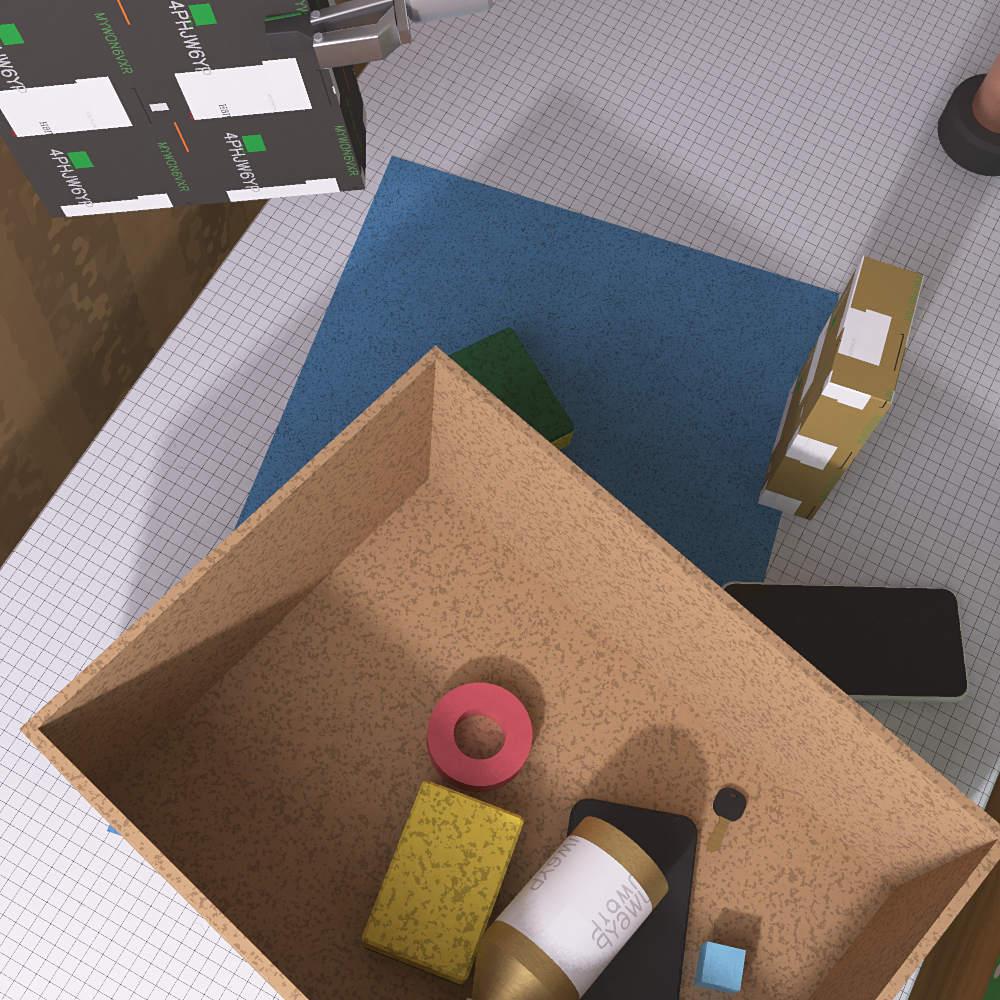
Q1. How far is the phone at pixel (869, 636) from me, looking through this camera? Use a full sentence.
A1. From where the picture was taken, the phone at pixel (869, 636) is about 0.961 metres away.

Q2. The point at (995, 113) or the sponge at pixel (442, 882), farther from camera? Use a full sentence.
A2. Out of the point at (995, 113) and the sponge at pixel (442, 882), the one further from the camera is the point at (995, 113).

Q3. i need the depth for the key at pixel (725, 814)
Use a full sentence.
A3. The distance from the camera to the key at pixel (725, 814) comes out to 0.913 metres.

